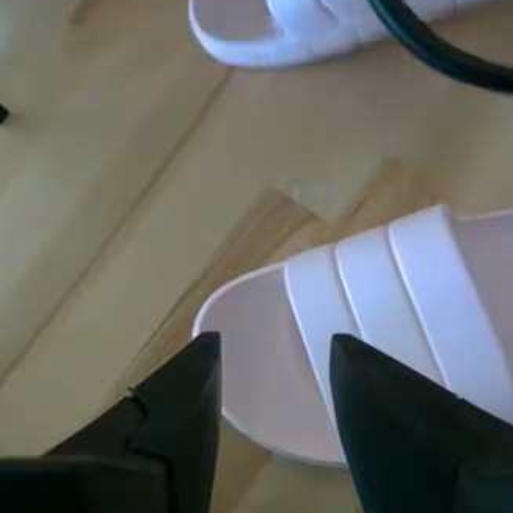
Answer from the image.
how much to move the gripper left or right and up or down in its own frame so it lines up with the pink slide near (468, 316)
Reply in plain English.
In gripper coordinates, pointing the fingers straight at the pink slide near (468, 316) calls for a shift of 78 mm right and 27 mm down.

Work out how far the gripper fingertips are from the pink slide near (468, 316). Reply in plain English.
From the end effector fingertips to the pink slide near (468, 316) it is 111 mm.

